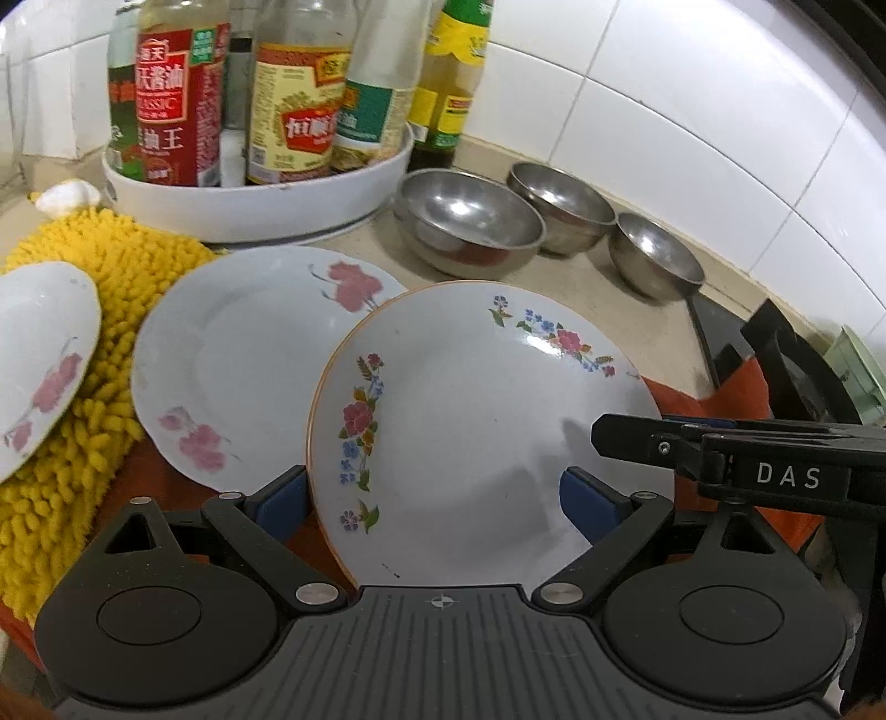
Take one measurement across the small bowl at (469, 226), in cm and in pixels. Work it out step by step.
Physical size ≈ 10.8 cm
Edges: (393, 203), (539, 249)
Size in the image = √((539 − 393)² + (249 − 203)²) = 153 px
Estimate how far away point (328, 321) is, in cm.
24.4
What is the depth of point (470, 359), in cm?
19.1
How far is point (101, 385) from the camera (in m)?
0.166
